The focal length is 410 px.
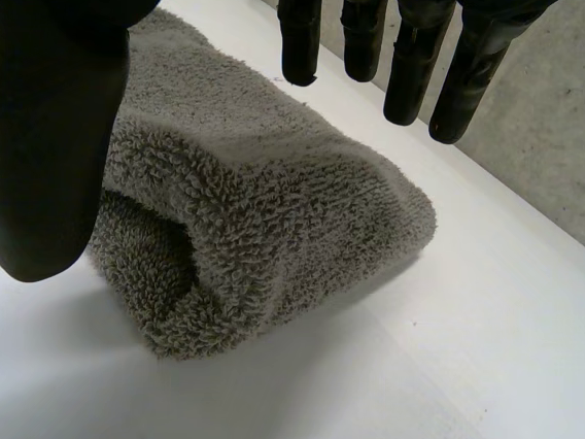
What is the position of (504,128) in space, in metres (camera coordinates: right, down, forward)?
(0.326, -0.140, 0.630)

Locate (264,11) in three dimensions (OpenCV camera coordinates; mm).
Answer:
(-52, -383, 749)

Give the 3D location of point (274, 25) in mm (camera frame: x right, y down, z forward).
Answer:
(-32, -346, 723)

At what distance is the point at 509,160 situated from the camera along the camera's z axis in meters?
0.633

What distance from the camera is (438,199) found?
1.736 ft

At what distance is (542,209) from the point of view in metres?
0.618

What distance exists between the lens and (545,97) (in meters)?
0.593

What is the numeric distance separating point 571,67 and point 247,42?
1.513ft

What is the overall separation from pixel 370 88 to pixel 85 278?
1.863 feet

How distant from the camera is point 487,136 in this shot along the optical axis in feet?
2.120

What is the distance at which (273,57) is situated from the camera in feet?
2.034

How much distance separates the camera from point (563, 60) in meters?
0.573

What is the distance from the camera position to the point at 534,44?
0.589 m

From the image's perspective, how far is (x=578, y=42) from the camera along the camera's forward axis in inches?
22.06
